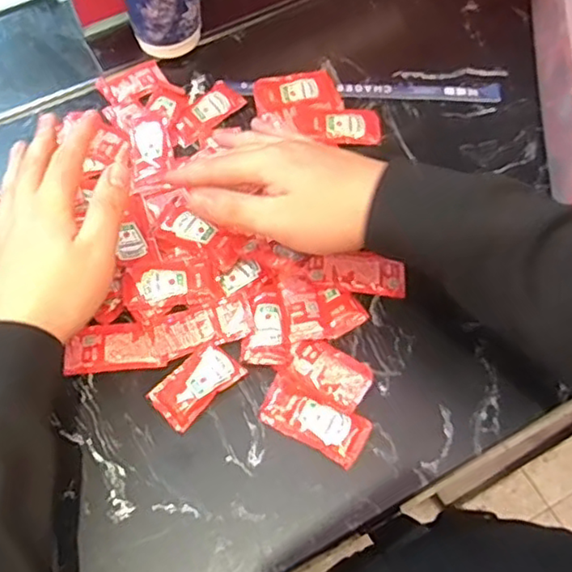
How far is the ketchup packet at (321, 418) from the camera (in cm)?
44.7
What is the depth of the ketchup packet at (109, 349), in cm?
48.3
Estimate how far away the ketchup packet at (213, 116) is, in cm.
59.2
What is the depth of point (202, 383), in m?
0.457
